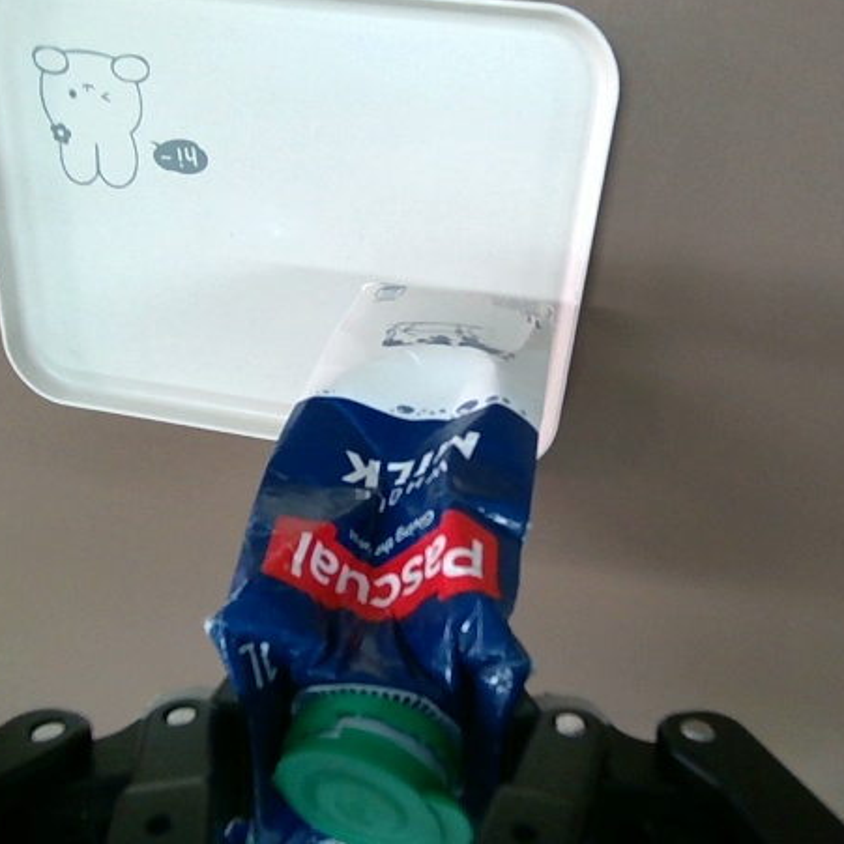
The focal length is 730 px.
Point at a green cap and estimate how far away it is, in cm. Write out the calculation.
Pixel: (369, 764)
Edge pixels: (277, 767), (457, 767)
Size in pixels = 457 − 277 = 180 px
Physical size ≈ 3.0 cm
Distance = focal length × physical size ÷ size in pixels = 730 × 3.0 ÷ 180 = 12.2 cm
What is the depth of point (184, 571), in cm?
46.1
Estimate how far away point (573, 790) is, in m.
0.10
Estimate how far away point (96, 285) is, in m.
0.39
